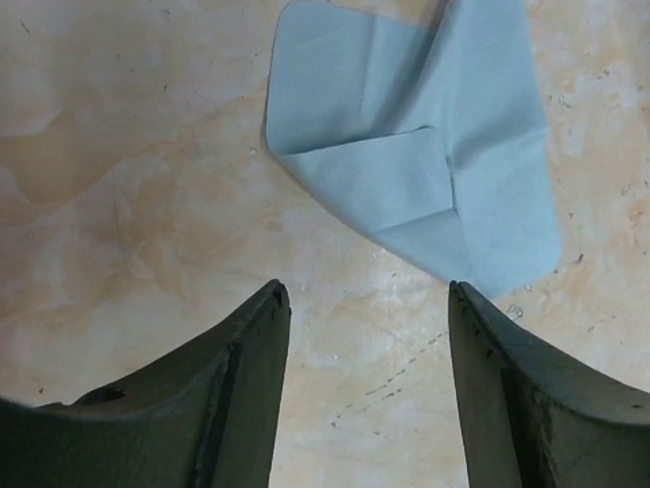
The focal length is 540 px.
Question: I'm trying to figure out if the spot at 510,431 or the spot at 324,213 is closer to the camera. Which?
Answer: the spot at 510,431

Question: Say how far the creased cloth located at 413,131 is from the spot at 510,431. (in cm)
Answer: about 15 cm

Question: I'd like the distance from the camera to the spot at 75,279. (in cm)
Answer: about 20 cm

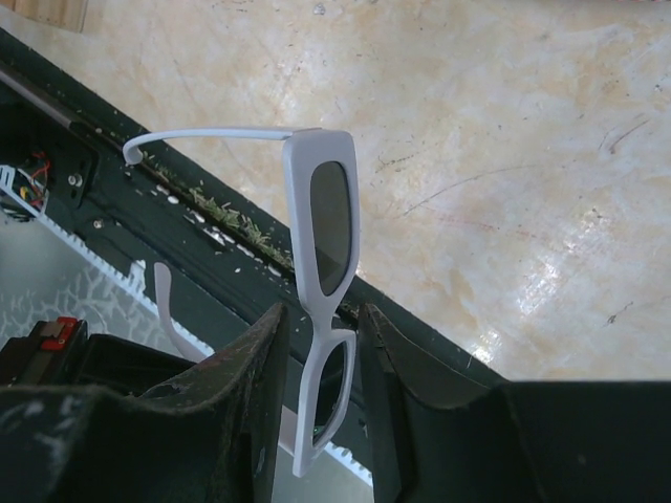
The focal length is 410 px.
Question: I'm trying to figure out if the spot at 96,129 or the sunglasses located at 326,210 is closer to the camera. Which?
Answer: the sunglasses located at 326,210

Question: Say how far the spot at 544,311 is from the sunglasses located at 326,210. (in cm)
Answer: about 23 cm

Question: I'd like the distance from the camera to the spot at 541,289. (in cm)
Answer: about 30 cm

